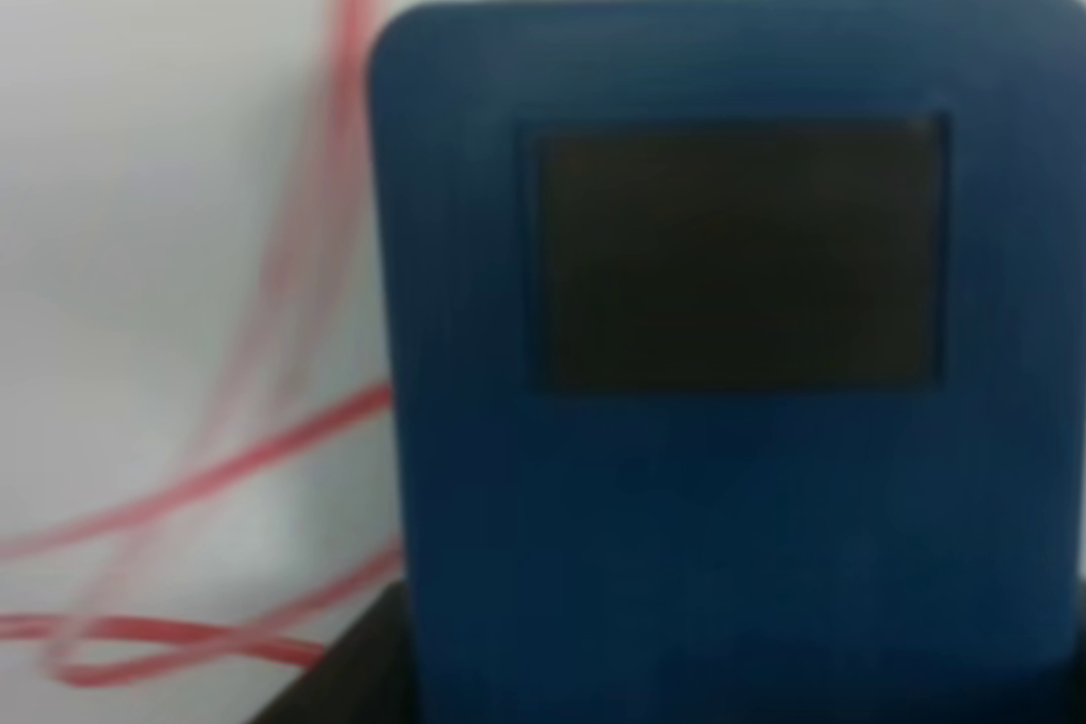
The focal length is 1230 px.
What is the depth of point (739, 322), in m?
0.087
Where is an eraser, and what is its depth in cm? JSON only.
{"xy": [739, 306], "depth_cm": 8.7}
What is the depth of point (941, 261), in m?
0.086
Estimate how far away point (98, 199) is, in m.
0.137
